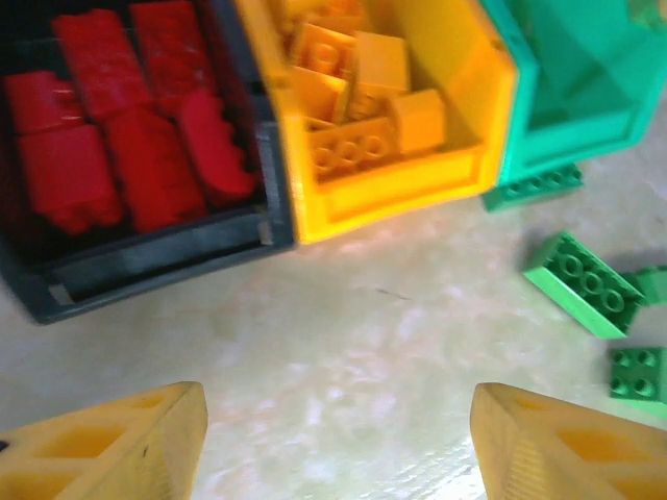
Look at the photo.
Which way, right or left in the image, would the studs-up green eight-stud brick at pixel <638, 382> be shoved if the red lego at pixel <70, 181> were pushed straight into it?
Right
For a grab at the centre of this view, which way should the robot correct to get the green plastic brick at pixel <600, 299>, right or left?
Right
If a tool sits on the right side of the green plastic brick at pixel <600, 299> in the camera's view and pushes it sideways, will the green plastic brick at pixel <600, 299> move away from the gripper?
No
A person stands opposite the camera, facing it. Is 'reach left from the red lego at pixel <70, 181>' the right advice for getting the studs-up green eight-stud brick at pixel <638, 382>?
Yes
